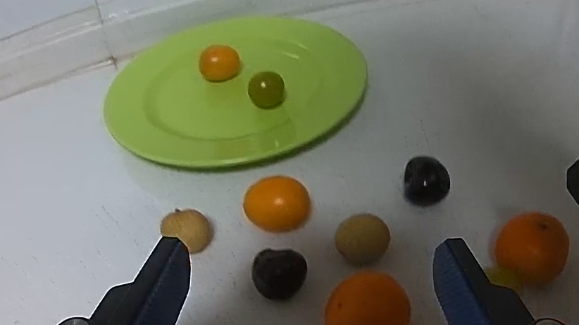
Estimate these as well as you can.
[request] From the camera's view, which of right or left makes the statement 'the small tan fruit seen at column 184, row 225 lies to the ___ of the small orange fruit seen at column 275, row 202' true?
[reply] left
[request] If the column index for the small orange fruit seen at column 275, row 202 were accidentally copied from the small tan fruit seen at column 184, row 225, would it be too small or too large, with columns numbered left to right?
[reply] too small
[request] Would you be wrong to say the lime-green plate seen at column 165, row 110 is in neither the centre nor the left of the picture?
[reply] yes
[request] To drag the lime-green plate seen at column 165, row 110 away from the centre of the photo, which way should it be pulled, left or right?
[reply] left
